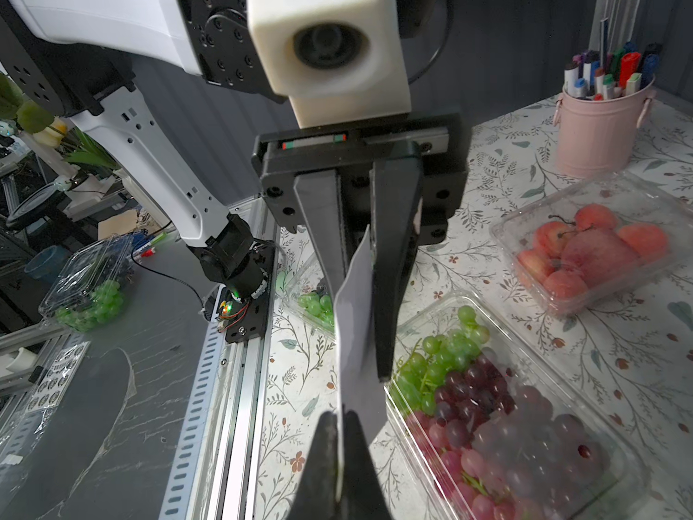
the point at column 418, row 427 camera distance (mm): 308
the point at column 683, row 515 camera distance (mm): 246
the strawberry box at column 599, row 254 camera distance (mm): 326
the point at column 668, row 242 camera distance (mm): 327
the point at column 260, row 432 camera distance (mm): 404
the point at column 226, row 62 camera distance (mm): 198
